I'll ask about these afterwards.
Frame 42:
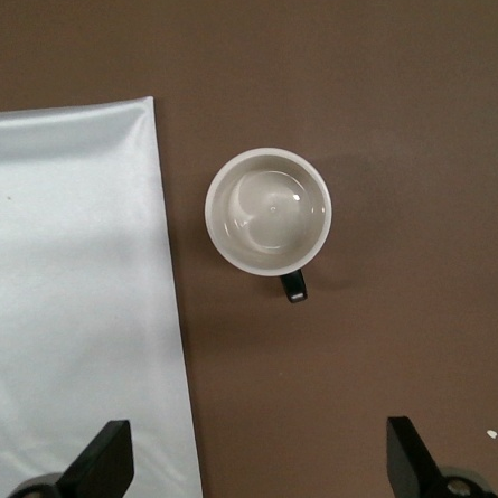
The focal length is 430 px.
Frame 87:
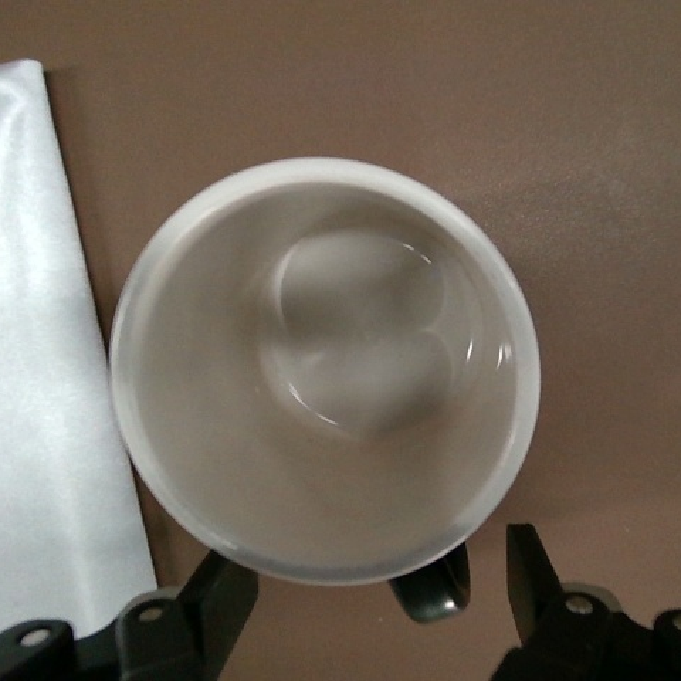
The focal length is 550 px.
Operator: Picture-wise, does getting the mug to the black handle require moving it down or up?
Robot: down
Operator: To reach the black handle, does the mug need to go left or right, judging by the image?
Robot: right
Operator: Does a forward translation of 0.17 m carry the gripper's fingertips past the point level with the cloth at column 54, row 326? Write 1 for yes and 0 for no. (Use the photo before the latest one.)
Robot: 0
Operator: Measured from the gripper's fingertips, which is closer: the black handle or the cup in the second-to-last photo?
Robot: the black handle
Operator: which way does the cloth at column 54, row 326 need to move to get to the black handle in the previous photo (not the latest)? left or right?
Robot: right
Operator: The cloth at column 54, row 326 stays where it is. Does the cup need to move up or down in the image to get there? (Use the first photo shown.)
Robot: down
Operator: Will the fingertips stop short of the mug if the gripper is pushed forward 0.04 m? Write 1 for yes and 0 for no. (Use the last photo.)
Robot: 1
